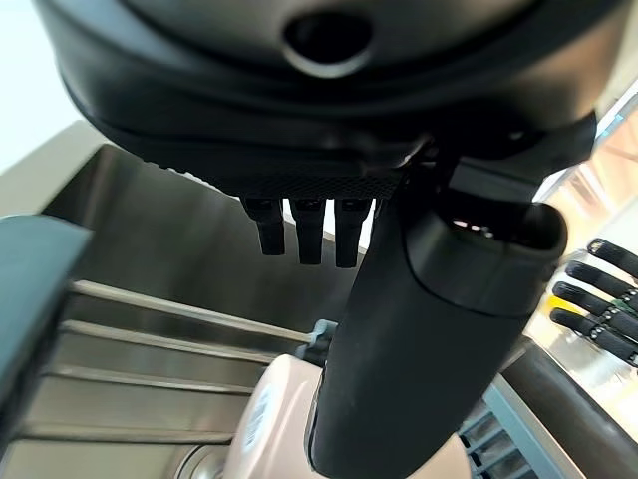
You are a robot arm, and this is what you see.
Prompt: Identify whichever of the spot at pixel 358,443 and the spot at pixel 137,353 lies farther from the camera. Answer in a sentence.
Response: Of the spot at pixel 358,443 and the spot at pixel 137,353, the one farther from the camera is the spot at pixel 137,353.

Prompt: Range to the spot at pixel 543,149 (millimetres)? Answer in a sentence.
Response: Relative to the camera, the spot at pixel 543,149 sits at a depth of 61 mm.

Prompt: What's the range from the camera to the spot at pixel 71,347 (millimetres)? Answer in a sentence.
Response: From the lens, the spot at pixel 71,347 is about 168 mm away.

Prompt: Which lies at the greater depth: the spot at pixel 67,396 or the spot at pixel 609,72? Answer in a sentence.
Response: Measured from the camera, the farther of the spot at pixel 67,396 and the spot at pixel 609,72 is the spot at pixel 67,396.

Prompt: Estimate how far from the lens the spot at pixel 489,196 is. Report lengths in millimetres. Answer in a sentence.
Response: The spot at pixel 489,196 is at a depth of 64 mm.

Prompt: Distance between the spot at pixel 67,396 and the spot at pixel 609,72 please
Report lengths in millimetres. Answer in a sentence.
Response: The distance separating the spot at pixel 67,396 and the spot at pixel 609,72 is roughly 246 mm.

